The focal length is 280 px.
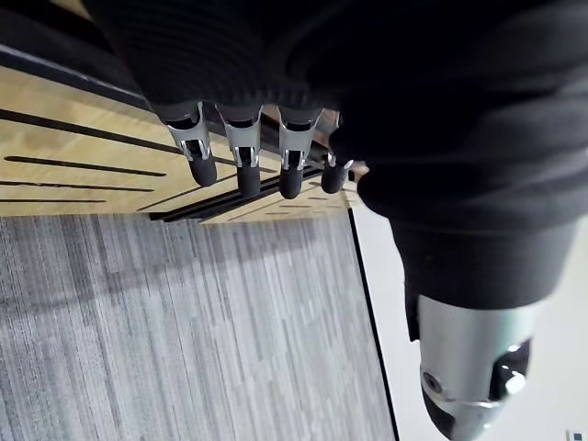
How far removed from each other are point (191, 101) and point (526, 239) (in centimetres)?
9.0

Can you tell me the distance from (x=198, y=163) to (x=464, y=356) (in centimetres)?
15.8

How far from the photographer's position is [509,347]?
0.081 metres

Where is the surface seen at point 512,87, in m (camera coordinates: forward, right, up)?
(0.040, 0.030, 0.020)

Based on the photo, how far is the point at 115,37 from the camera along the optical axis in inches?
2.07

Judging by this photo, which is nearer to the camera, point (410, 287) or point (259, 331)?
point (410, 287)

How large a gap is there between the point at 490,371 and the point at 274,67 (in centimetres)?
12.9

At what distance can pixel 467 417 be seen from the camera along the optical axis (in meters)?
0.129

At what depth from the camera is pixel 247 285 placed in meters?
1.111

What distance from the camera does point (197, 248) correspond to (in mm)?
961

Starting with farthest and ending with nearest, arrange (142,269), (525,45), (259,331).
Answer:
(259,331) > (142,269) > (525,45)

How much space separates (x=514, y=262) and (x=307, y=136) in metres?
0.118

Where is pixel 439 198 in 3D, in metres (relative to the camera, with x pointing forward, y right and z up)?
(0.055, 0.027, 0.006)

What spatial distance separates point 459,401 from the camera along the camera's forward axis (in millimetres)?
121

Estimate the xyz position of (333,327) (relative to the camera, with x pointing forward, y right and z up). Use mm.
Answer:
(1730, 200, -610)

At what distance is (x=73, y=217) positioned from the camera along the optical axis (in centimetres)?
72.3

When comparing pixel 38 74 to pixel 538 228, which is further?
pixel 38 74

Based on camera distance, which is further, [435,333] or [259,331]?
[259,331]

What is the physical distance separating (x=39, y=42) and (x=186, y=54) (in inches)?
6.55

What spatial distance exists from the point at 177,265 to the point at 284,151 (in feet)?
2.762

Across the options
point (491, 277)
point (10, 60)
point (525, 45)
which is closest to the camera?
point (525, 45)

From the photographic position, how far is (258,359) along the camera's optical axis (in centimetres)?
109.7

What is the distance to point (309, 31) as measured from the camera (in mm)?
45
